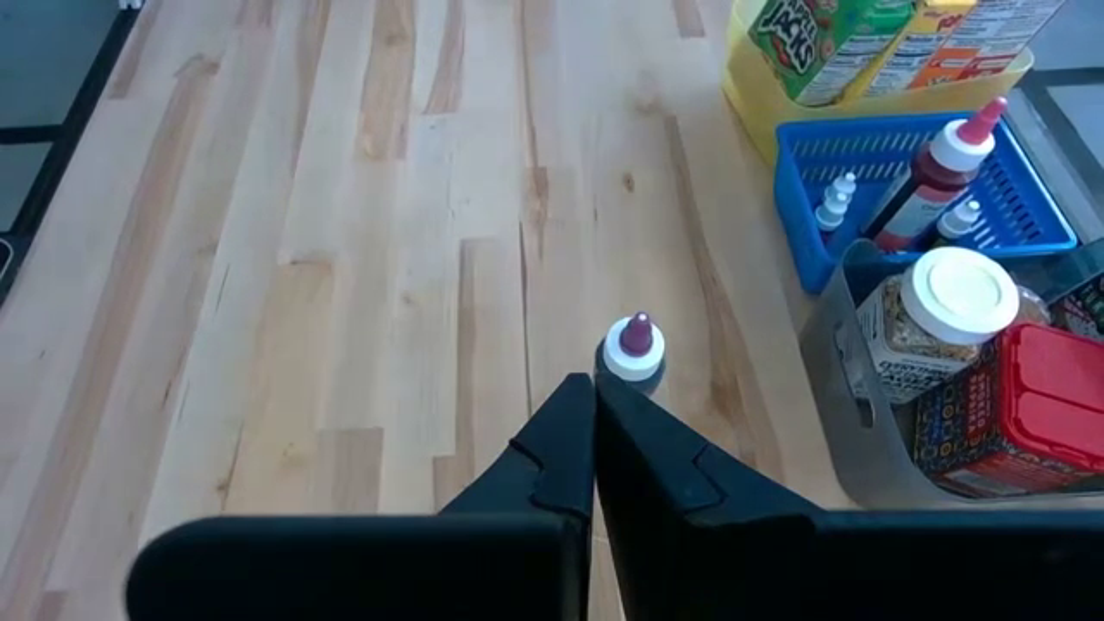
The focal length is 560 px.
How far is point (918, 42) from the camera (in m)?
0.35
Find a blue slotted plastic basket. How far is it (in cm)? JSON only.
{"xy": [868, 147], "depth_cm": 38.9}
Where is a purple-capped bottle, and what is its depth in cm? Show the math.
Pixel: (630, 356)
Endpoints: (605, 334), (664, 362)
Size in pixels = sqrt((664 - 605)^2 + (362 - 334)^2) = 65 px
Physical size ≈ 3.0 cm
Depth = focal length * physical size / size in pixels = 560 * 3.0 / 65 = 25.8 cm
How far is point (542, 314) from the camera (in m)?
0.38
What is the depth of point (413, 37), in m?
0.52
